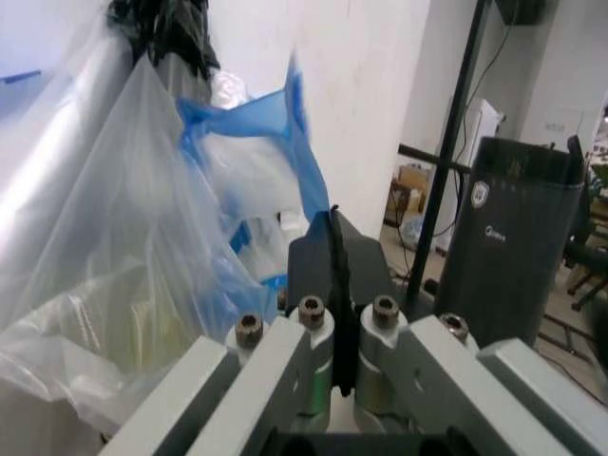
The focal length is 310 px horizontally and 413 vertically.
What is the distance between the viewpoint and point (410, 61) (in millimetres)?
616

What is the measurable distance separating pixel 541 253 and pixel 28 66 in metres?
0.824

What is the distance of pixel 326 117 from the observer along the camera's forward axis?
475 mm

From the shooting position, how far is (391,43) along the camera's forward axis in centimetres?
55.4

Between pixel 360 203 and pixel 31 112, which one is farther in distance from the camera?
pixel 360 203

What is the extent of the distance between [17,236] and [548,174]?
2.620 ft

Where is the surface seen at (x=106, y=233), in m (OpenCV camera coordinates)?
(-0.153, 0.002, 0.240)

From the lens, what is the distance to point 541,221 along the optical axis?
0.631 meters

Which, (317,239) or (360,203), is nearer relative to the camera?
(317,239)

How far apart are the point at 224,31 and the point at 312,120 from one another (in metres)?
0.171

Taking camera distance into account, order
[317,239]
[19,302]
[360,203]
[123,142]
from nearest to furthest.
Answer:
[317,239] → [19,302] → [123,142] → [360,203]

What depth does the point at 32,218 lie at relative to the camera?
181mm

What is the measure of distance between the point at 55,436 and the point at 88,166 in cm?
18.8

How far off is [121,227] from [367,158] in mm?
444

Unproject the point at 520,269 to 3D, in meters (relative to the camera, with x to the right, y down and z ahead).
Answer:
(0.460, 0.061, 0.649)

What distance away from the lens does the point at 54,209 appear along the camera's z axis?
7.62 inches

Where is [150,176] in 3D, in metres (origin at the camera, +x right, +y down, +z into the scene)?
(-0.127, -0.034, 0.257)

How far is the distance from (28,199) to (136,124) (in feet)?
0.301

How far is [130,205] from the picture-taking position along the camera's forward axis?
25.0 cm

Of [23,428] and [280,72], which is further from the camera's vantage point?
[280,72]

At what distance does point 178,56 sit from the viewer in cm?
25.8

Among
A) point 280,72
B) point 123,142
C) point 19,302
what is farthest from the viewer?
point 280,72

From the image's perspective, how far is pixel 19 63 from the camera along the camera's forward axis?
0.221 meters
